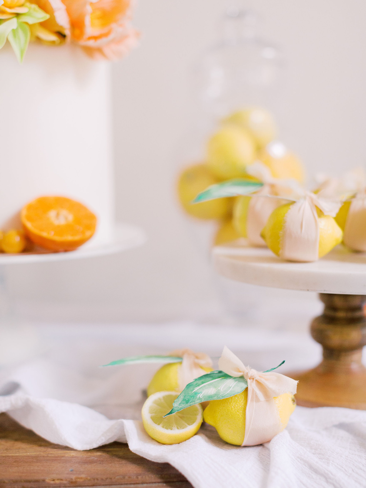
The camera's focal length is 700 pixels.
What's the actual width across the lemon slice located at (171, 422)?
A. 3cm
B. 5cm
B
Can u tell how long the lemon located at (235, 415) is
A. 8cm
B. 14cm
C. 25cm
D. 45cm
A
Please tell me how long the green painted leaf tag located at (209, 389) is.
A. 13cm
B. 7cm
C. 4cm
D. 23cm
B
The cream fabric wrap located at (258, 398), length end to end?
A. 17cm
B. 35cm
C. 9cm
D. 72cm
C
how wide the orange half located at (57, 223) is?
A. 8cm
B. 12cm
A
